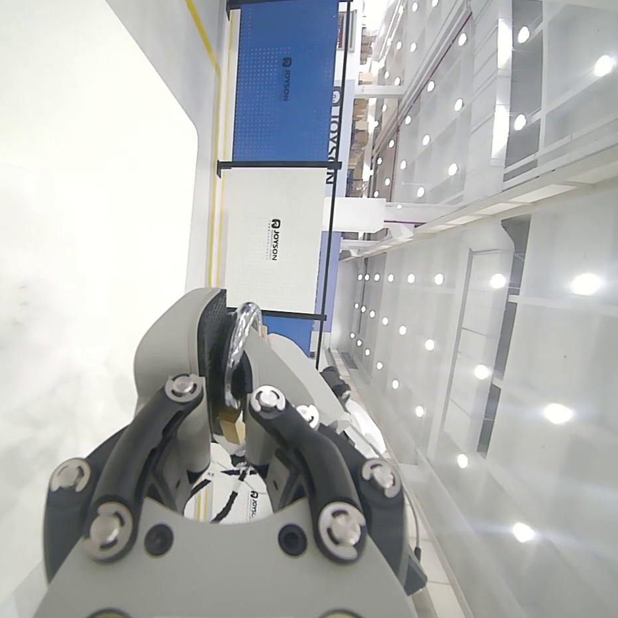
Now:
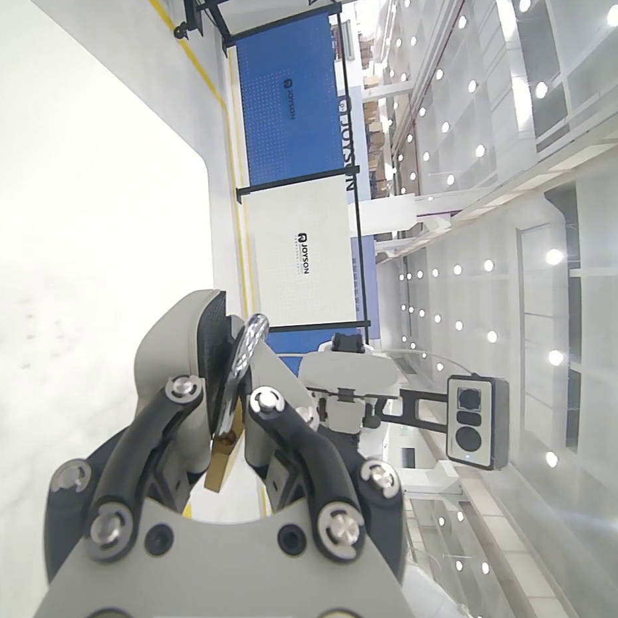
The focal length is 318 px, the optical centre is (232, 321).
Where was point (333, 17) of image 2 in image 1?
[343, 4]
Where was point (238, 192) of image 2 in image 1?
[219, 164]
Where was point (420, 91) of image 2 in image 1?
[409, 99]
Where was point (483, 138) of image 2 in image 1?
[458, 157]
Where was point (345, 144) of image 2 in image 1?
[331, 136]
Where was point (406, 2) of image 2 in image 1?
[413, 6]
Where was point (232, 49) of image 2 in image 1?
[236, 12]
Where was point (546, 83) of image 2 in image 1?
[526, 117]
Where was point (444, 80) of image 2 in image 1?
[434, 93]
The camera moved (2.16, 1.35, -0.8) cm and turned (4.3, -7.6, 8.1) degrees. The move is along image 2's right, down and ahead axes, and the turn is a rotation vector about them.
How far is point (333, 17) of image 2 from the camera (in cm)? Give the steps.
In image 1: (343, 4)
Lens distortion: too large to triangulate
Estimated depth ≈ 254.7 cm
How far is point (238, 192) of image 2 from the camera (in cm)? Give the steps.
In image 1: (219, 164)
Lens distortion: small
Corrected for the turn = (219, 164) rotated by (-4.3, 7.6, -8.1) degrees = (241, 193)
Parallax in x = 241 - 238 = 3 px, too small to triangulate
Estimated depth ≈ 301.4 cm
